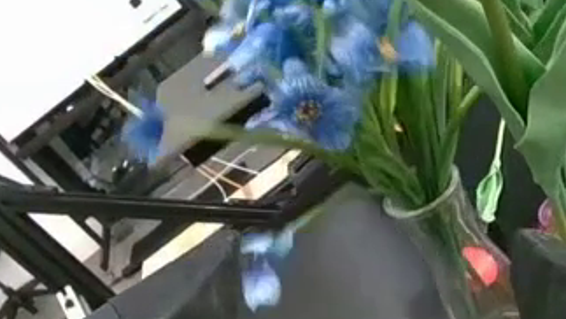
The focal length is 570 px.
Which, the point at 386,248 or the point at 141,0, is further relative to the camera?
the point at 141,0

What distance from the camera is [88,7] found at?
2965 millimetres

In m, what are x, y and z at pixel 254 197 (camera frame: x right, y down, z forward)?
(-0.036, 0.052, 0.796)

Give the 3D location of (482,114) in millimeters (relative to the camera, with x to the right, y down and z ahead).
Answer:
(219, -49, 604)

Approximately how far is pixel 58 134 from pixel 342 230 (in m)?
2.982

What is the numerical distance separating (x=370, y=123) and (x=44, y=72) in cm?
307.7

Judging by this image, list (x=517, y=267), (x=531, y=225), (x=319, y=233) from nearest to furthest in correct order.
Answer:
1. (x=517, y=267)
2. (x=531, y=225)
3. (x=319, y=233)

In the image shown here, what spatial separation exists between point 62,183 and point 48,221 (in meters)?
3.005

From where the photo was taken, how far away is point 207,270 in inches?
3.39

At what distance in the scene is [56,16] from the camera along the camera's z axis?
295.1 cm

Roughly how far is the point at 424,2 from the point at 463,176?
0.422 metres

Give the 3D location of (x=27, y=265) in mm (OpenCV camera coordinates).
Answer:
(-280, 117, 655)

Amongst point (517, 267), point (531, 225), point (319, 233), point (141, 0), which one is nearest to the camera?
point (517, 267)

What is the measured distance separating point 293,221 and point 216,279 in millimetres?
607

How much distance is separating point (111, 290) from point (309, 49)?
55.1 centimetres

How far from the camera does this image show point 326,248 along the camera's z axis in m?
0.598

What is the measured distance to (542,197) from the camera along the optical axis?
454mm

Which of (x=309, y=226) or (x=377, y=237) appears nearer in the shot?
(x=377, y=237)

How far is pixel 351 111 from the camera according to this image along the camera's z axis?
245 mm

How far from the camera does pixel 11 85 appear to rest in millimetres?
3026

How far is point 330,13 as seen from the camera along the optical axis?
222mm

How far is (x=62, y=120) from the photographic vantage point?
3.238 metres

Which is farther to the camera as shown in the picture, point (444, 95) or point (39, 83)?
point (39, 83)
